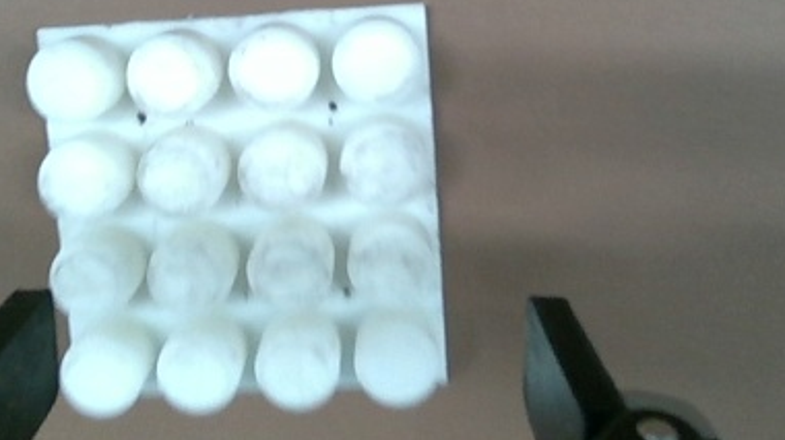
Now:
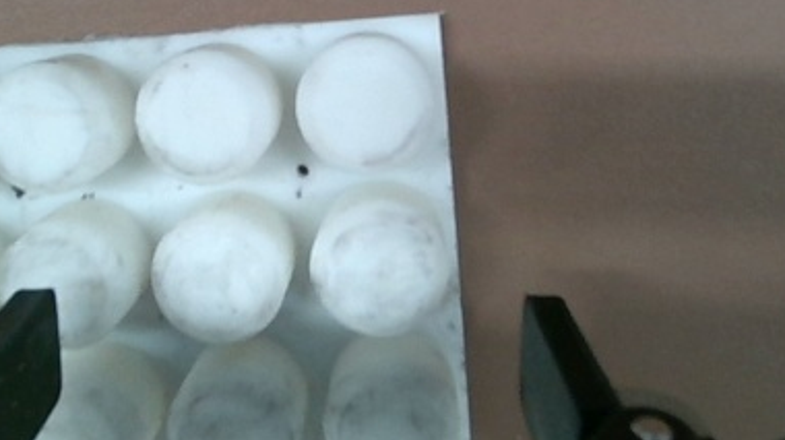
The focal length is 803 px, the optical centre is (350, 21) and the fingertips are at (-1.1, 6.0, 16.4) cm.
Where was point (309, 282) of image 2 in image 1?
[339, 175]
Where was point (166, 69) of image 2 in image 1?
[248, 40]
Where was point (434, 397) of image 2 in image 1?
[418, 247]
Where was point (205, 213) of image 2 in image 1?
[274, 132]
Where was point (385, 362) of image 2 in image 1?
[387, 225]
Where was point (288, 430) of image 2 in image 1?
[325, 270]
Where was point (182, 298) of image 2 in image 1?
[259, 185]
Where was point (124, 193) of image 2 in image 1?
[215, 120]
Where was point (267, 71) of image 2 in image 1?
[312, 41]
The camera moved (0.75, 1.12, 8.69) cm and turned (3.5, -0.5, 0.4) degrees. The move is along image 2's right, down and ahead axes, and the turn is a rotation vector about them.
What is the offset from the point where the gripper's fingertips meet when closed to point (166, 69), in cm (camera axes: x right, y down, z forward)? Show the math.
In image 1: (248, 40)
Lens distortion: small
With the camera's turn undone = (248, 40) rotated by (-3.5, 0.5, -0.4) degrees = (255, 90)
Disparity in x = 255 - 166 = 89 px
Pixels from centre = 255 - 350 = -95 px
Depth = (focal length * move right - pixels from centre * move ahead) / disparity = (803 * 0.75 - (-95) * 8.69) / 89 = (602.25 - (-825.55)) / 89 = 1427.8 / 89 = 16.0 cm
Right of the camera = (x - centre x) * depth / focal length = (166 - 350) * 16.0 / 803 = -3.7 cm
Down from the camera = (y - centre y) * depth / focal length = (69 - 21) * 16.0 / 803 = 1.0 cm
Offset = (right, down, depth) - fingertips = (-3.7, 1.0, 16.0) - (-1.1, 6.0, 16.4) = (-2.6, -5.0, -0.4) cm
Would closing now pinch that exact spot? no
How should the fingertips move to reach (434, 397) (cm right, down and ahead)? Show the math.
In image 1: (418, 247)
Lens distortion: small
With the camera's turn undone = (418, 247) rotated by (-3.5, 0.5, -0.4) degrees = (428, 301)
Disparity in y = 301 - 397 = -96 px
Pixels from centre = 301 - 21 = 280 px
Depth = (focal length * move down - pixels from centre * move ahead) / disparity = (803 * 1.12 - 280 * 8.69) / (-96) = (899.36 - 2433.2) / (-96) = -1533.84 / (-96) = 16.0 cm
Right of the camera = (x - centre x) * depth / focal length = (434 - 350) * 16.0 / 803 = 1.7 cm
Down from the camera = (y - centre y) * depth / focal length = (397 - 21) * 16.0 / 803 = 7.5 cm
Offset = (right, down, depth) - fingertips = (1.7, 7.5, 16.0) - (-1.1, 6.0, 16.4) = (2.8, 1.5, -0.4) cm
Would closing now pinch that exact spot? maybe
